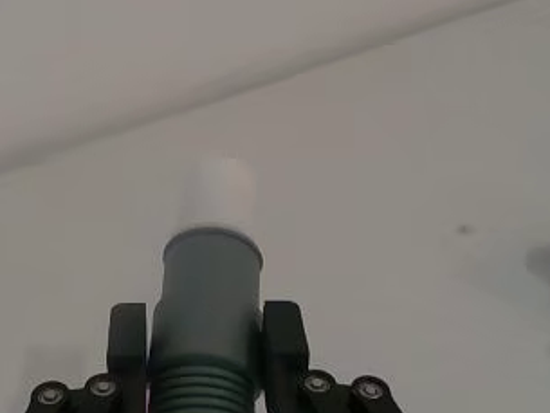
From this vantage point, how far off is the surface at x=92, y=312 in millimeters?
The camera is separated from the surface at x=92, y=312 by 279 mm.
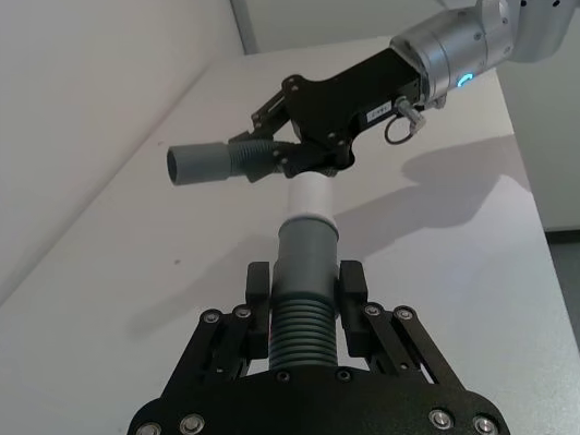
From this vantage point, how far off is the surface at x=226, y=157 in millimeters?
The camera is separated from the surface at x=226, y=157 by 298 mm.
